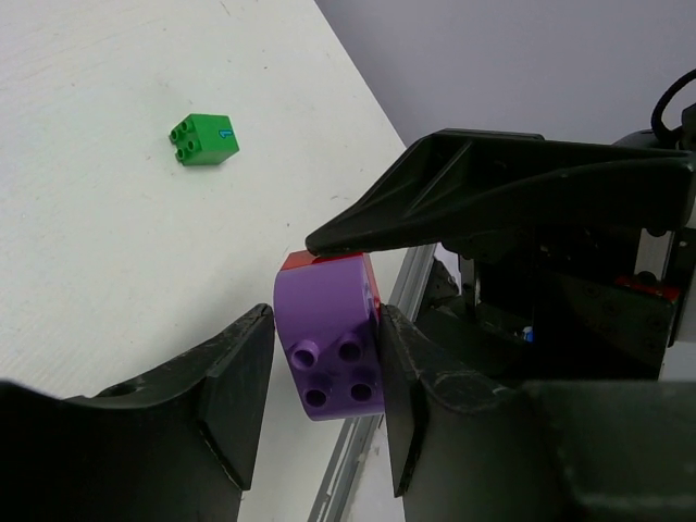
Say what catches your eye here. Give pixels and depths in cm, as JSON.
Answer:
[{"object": "green cube", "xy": [203, 139], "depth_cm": 34.0}]

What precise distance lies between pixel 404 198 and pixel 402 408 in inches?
3.80

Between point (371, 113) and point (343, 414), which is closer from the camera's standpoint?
point (343, 414)

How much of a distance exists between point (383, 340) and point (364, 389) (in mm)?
27

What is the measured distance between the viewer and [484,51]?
0.62m

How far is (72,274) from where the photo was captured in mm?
271

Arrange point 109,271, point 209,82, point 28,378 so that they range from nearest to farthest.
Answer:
1. point 28,378
2. point 109,271
3. point 209,82

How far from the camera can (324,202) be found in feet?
1.61

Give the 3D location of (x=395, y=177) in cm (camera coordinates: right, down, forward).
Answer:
(2.3, -3.7, 18.0)

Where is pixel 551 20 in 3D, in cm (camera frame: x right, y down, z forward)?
(28.5, -32.9, 56.7)

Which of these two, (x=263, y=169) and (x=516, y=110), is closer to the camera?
(x=263, y=169)

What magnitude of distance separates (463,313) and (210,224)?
0.23 meters

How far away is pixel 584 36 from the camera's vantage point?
22.26 inches

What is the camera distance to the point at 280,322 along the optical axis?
14.6 cm

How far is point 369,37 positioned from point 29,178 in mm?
543

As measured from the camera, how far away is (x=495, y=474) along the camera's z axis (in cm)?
4.9

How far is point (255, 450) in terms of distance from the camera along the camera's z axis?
0.424 feet

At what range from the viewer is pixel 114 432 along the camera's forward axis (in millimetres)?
50
